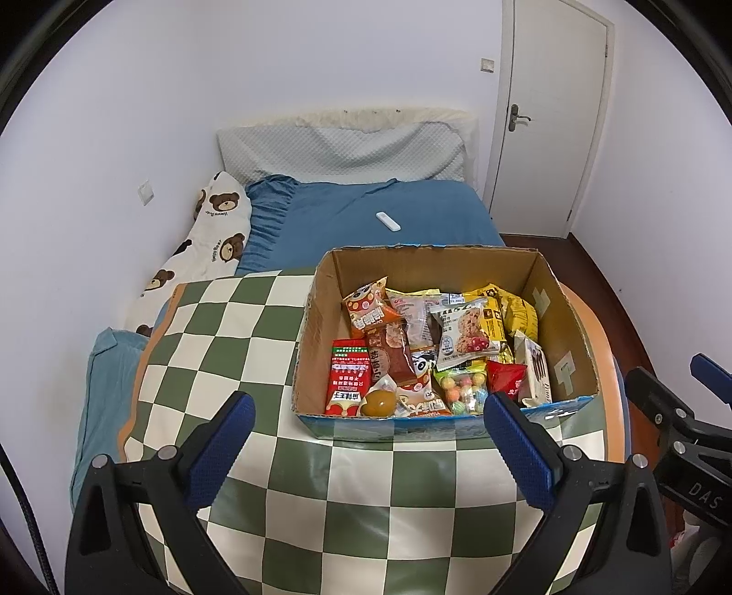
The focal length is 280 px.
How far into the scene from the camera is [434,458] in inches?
11.76

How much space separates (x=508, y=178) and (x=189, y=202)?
74.92 inches

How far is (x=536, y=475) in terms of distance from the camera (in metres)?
0.061

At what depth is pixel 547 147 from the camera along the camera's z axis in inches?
53.10

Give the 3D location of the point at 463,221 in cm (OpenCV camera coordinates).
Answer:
(44.6, -40.4, 120.6)

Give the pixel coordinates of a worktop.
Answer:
(238,347)

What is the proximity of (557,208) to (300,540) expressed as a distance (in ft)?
7.773

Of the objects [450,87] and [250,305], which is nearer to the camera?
[250,305]

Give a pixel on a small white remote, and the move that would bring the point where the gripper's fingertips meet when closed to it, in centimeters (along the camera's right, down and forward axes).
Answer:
[388, 221], offset (9.5, -43.1, 109.5)

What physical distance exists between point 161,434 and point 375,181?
1525mm

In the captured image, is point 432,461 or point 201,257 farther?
point 201,257

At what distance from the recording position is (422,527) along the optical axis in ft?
0.829

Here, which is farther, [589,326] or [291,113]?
[291,113]

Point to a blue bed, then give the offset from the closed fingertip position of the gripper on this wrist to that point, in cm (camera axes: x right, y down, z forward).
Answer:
(366, 214), offset (-0.4, -47.5, 113.4)

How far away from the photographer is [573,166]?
1420mm

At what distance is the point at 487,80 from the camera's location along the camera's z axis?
3.575 ft

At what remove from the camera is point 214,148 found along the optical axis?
127.2cm

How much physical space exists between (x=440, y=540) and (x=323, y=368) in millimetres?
268

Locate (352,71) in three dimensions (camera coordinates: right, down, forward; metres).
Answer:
(-0.074, -1.254, 1.091)

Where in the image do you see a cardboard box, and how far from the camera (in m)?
(320,320), 0.360 m

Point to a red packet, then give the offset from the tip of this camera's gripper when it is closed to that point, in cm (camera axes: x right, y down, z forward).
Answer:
(347, 382), offset (-2.5, 6.0, 22.7)

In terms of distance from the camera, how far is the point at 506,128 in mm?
1303
